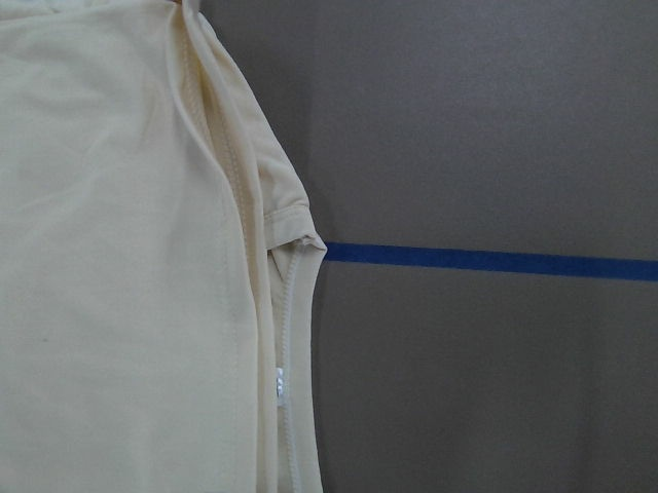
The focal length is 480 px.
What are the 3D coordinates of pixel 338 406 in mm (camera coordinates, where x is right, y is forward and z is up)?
(4, 247, -84)

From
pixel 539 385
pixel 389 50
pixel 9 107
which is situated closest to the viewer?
pixel 539 385

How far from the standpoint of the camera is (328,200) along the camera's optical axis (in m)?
0.26

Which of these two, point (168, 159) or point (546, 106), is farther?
point (168, 159)

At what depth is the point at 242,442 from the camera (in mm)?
246

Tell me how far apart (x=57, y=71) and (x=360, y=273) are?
0.728 ft

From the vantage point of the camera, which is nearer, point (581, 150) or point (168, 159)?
point (581, 150)

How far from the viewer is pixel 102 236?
264 mm

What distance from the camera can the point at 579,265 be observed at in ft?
0.79

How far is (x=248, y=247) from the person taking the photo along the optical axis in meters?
0.26

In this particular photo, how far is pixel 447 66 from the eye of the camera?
10.01 inches

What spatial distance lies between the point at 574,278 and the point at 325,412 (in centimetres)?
14.4

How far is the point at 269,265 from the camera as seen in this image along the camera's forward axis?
260mm

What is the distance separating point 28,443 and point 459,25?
0.33 metres

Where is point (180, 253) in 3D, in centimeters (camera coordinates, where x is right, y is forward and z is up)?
(-8.2, 26.0, -0.4)

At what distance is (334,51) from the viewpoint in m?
0.26

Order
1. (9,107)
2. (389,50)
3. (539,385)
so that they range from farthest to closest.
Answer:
(9,107), (389,50), (539,385)

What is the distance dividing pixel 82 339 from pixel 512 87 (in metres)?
0.27

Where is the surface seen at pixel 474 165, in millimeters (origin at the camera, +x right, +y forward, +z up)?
(75, 248, 41)

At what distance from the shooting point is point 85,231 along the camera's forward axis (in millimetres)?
265

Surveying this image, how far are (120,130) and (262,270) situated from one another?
0.395ft

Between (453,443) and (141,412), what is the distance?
0.17m
